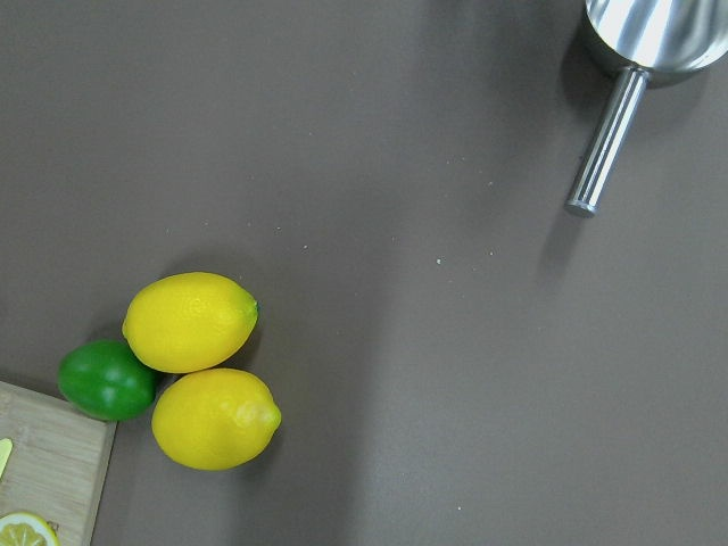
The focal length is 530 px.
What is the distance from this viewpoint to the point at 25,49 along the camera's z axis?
41.3cm

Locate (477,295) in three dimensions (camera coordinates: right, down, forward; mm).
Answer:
(79, 17, 371)

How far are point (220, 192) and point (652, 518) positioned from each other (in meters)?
0.381

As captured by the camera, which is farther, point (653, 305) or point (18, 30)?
point (18, 30)

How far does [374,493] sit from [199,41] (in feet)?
1.176

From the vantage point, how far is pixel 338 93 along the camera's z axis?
384 millimetres

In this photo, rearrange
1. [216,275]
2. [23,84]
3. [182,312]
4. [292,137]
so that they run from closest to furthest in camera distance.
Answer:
[182,312] < [216,275] < [292,137] < [23,84]

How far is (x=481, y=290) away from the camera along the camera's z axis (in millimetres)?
371

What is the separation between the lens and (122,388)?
35.6 cm

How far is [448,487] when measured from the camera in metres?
0.372

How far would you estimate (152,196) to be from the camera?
0.399m

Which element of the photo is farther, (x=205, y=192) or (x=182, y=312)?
(x=205, y=192)

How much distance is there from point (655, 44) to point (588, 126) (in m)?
0.061

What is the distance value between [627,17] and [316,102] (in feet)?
0.696

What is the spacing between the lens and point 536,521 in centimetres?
36.5

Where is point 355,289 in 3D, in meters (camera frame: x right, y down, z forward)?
(-0.007, 0.013, 0.381)

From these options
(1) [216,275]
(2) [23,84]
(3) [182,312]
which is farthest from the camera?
(2) [23,84]

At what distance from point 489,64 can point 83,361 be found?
348 mm

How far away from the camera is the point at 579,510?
1.187ft

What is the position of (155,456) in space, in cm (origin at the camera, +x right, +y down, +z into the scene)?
(-15.9, 14.0, 39.7)

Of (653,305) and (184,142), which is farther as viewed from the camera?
(184,142)

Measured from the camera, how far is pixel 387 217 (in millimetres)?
379

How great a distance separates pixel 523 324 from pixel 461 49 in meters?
0.200
